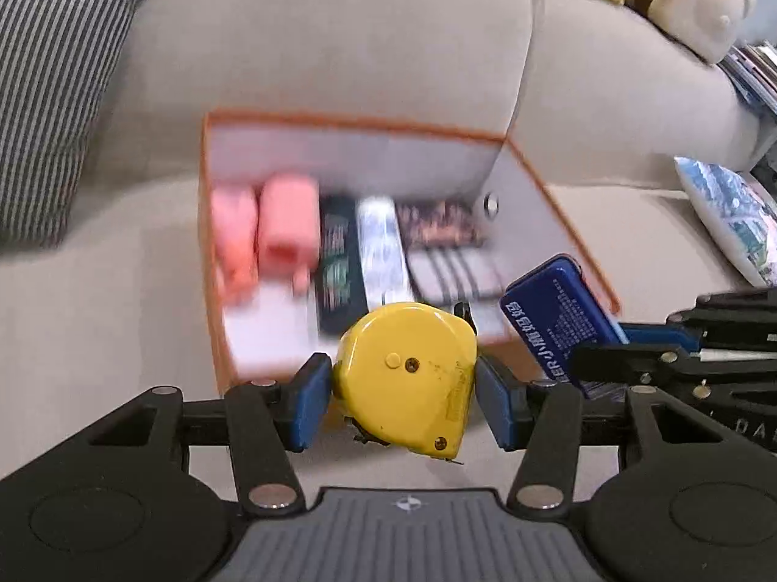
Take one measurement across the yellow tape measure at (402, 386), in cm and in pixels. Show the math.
Actual span ≈ 4.7 cm
Edges: (387, 444), (424, 304)
Span in pixels = √((424 − 387)² + (444 − 304)²) = 145 px
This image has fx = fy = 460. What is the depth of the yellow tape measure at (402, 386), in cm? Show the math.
Depth = focal length × actual span / span in pixels = 460 × 4.7 / 145 = 14.9 cm
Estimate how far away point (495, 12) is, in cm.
48.9
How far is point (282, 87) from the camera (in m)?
0.422
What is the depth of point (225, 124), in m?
0.312
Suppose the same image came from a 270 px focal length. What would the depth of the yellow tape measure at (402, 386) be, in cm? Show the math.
Depth = focal length × actual span / span in pixels = 270 × 4.7 / 145 = 8.8 cm
